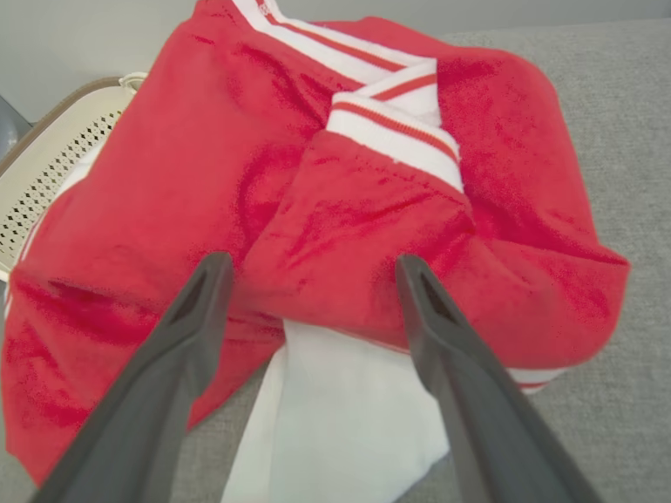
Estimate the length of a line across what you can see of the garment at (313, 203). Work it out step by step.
Actual span ≈ 19.3 cm
Opposite edges: (20, 258), (575, 155)
Apparent span = sqrt((575 - 20)^2 + (258 - 155)^2) = 564 px
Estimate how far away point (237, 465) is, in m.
0.136
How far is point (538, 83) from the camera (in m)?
0.164
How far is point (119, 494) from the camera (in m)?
0.053
